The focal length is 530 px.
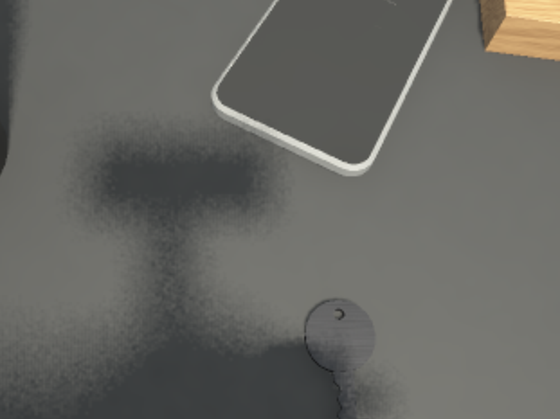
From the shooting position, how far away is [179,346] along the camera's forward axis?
0.601 feet

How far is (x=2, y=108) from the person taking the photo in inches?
8.54

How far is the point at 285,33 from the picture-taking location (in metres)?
0.233

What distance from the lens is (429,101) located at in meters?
0.233

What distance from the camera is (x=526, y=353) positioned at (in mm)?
189

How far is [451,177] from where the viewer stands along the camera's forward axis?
8.58 inches
